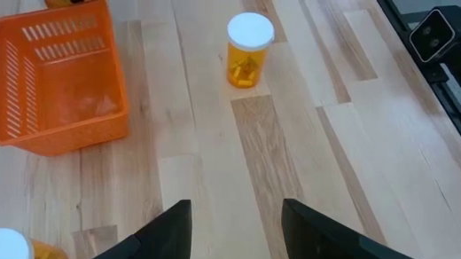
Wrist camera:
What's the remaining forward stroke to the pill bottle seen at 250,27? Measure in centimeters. 20
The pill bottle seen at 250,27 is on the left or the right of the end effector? right
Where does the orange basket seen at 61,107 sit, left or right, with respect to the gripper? left
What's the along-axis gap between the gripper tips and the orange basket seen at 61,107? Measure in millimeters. 216
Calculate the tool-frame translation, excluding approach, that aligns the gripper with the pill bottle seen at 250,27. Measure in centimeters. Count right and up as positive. (2, 8)
